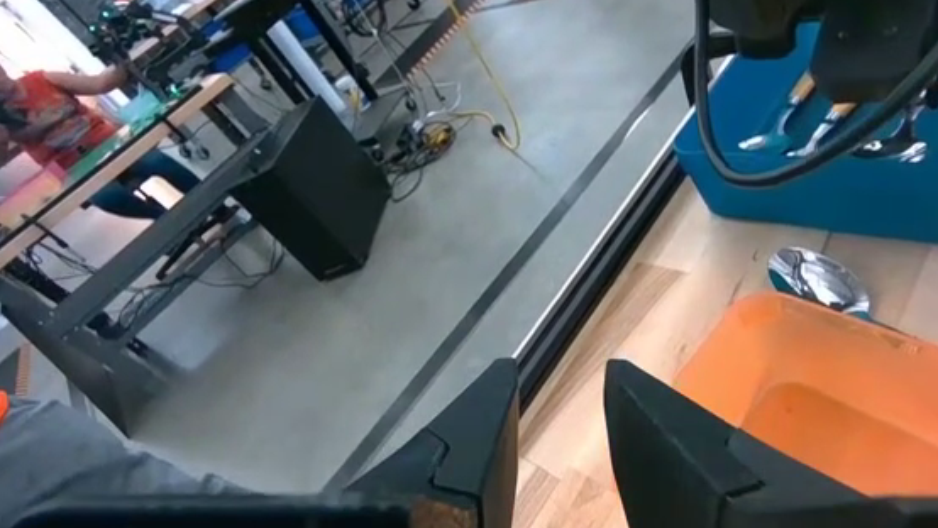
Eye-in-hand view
remaining stroke from the fingertips to the orange bin at pixel (904, 417) - 13.2 cm
lateral correction for the orange bin at pixel (904, 417) - right
Gripper-view vertical move to the orange bin at pixel (904, 417) - down
